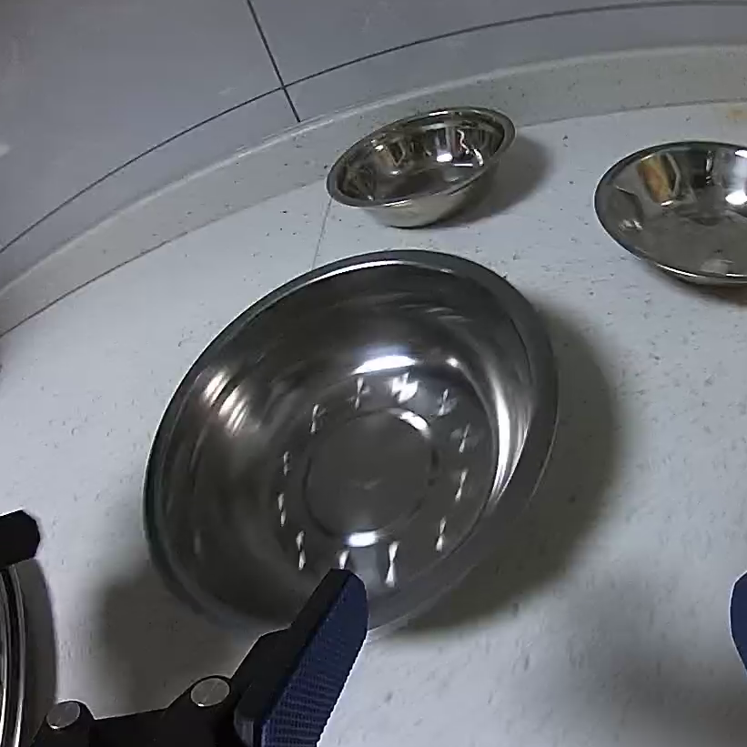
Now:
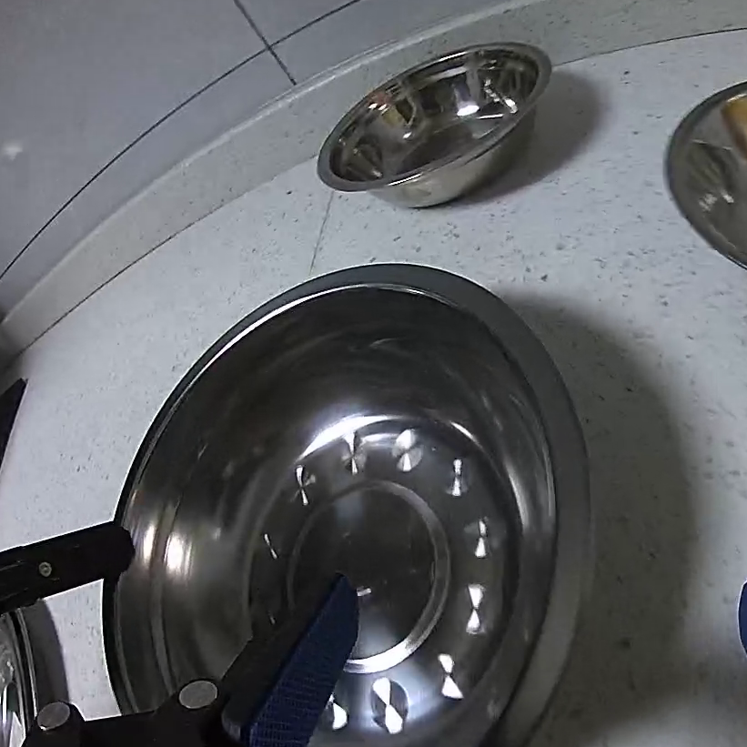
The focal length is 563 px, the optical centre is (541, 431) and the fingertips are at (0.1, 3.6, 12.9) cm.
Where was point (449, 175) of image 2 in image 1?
[433, 203]
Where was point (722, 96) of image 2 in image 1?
[637, 156]
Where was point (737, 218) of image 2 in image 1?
[643, 241]
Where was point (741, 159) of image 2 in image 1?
[648, 199]
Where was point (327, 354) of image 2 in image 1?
[346, 315]
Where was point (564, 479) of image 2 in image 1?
[540, 394]
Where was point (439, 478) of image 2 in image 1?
[429, 404]
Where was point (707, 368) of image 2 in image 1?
[620, 331]
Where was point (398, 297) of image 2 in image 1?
[414, 272]
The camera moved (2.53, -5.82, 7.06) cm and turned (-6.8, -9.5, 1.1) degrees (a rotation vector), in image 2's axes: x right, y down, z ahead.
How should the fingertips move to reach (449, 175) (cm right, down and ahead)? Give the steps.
In image 1: (433, 203)
Lens distortion: significant, but it mostly cancels in the depth
With the camera's turn undone = (433, 203) rotated by (6.8, 9.5, -1.1) degrees = (519, 127)
Parallax in x = 519 - 449 = 70 px
Pixels from centre = 519 - 541 = -22 px
Depth = (focal length * move right - pixels from centre * move ahead) / parallax = (563 * 2.53 - (-22) * 7.06) / 70 = (1424.39 - (-155.32)) / 70 = 1579.71 / 70 = 22.6 cm
Right of the camera: about -4.0 cm
Down from the camera: about -11.2 cm
From the fingertips = (right, down, depth) - fingertips = (-4.0, -11.2, 22.6) - (0.1, 3.6, 12.9) = (-4.1, -14.8, 9.7) cm
Between the fingers? no
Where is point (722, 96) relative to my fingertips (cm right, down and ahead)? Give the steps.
In image 1: (637, 156)
Lens distortion: too large to triangulate
Depth by eye: about 18.2 cm
Right of the camera: about 7.0 cm
Down from the camera: about -13.0 cm
From the fingertips = (right, down, depth) - fingertips = (7.0, -13.0, 18.2) - (0.1, 3.6, 12.9) = (6.9, -16.6, 5.3) cm
Between the fingers? no
